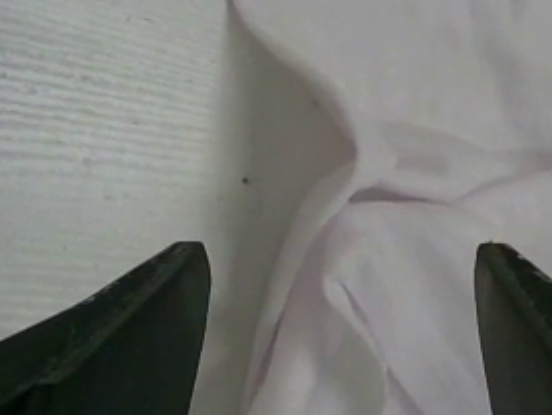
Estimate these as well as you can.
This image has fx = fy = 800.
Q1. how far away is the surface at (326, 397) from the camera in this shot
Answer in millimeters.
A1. 219 mm

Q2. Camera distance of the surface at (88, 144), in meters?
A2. 0.210 m

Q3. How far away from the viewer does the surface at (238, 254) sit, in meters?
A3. 0.238 m

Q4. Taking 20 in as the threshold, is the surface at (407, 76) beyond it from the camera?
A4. nope

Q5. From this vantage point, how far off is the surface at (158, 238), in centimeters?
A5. 22.2 cm

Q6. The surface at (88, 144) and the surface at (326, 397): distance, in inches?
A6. 3.6 in

